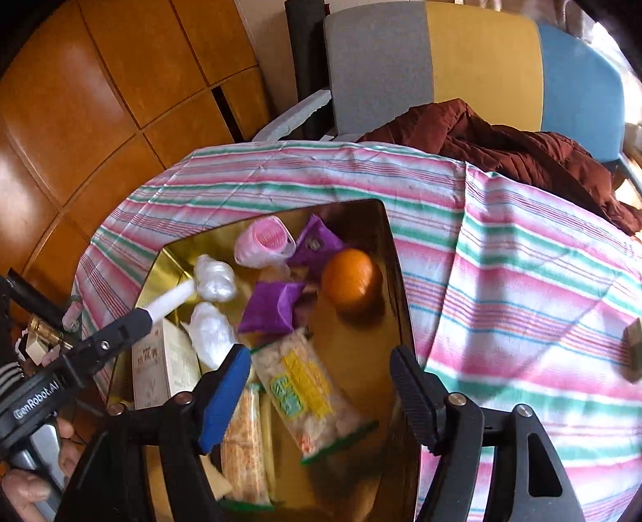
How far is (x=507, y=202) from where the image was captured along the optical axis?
0.252m

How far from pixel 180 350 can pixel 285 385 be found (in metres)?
0.099

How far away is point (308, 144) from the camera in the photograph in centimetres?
45.0

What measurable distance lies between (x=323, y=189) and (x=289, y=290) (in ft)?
0.592

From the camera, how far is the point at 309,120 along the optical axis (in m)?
0.911

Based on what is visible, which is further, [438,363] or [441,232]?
[441,232]

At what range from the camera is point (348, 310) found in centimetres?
20.1

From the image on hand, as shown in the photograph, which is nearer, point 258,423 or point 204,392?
point 204,392

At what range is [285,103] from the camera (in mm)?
1195

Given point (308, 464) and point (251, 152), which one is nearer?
point (308, 464)

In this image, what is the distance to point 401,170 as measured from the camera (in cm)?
32.7

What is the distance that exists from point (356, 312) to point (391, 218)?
12.6 cm

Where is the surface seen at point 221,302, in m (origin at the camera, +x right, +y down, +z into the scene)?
(-0.110, 0.045, 0.260)

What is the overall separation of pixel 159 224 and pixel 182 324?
0.323 m

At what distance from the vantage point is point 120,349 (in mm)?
112

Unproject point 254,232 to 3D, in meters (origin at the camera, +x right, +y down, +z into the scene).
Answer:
(-0.059, -0.026, 0.220)

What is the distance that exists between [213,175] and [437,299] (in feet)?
1.622

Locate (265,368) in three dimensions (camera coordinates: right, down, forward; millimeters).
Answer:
(-44, 84, 182)

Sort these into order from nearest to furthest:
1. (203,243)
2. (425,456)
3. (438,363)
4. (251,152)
1. (425,456)
2. (438,363)
3. (203,243)
4. (251,152)

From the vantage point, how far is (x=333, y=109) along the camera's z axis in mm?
844

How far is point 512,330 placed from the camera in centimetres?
16.5

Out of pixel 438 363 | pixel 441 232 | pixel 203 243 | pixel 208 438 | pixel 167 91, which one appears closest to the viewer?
pixel 208 438

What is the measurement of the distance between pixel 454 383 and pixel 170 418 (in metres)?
0.192
